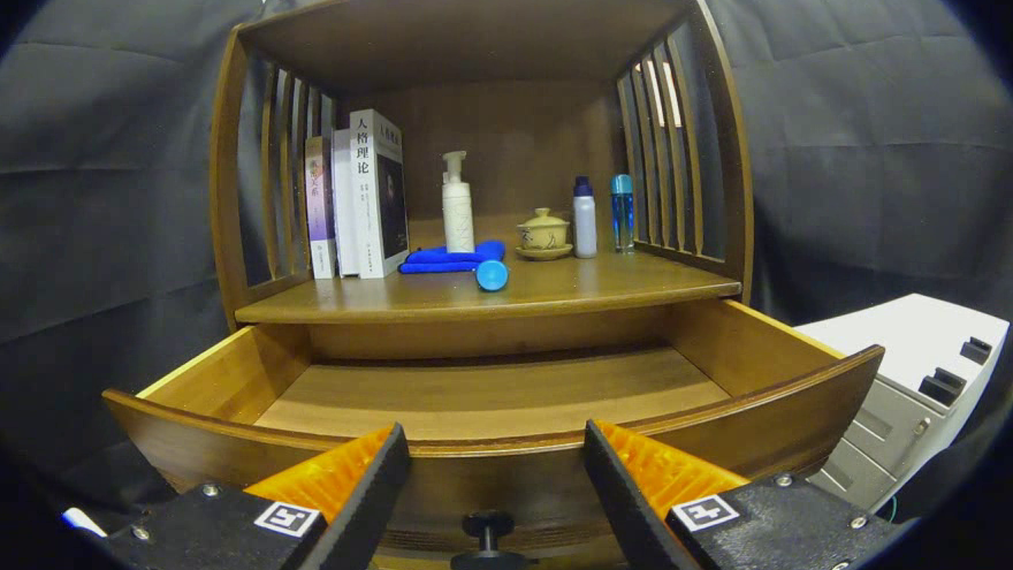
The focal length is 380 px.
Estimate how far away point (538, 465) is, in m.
0.128
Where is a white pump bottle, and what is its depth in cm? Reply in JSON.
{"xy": [456, 188], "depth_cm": 54.9}
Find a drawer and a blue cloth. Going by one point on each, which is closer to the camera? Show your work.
Drawer: pixel (716, 381), depth ≈ 31.7 cm
Blue cloth: pixel (429, 260), depth ≈ 52.8 cm
Compare the depths: 31.7 < 52.8
Closer to the camera: drawer
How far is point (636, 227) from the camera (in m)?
0.615
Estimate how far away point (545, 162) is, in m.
0.644
